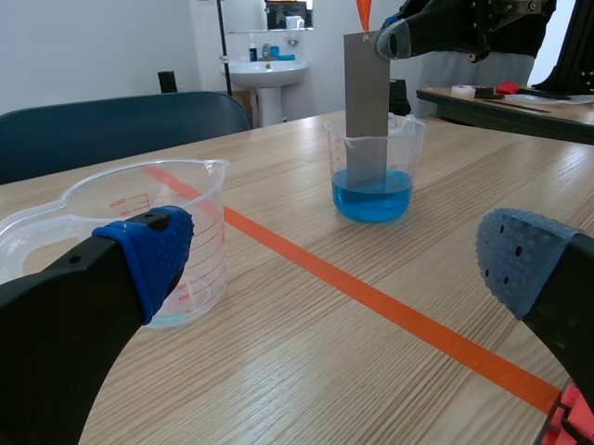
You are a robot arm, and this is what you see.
[INFO] point (381, 346) compared to point (263, 62), nearer: Point (381, 346).
[INFO] sensor-to-point (71, 111) distance: 59.6 cm.
[INFO] camera-to-point (12, 220) distance: 18.6 cm.
[INFO] depth to point (227, 205): 39.9 cm.
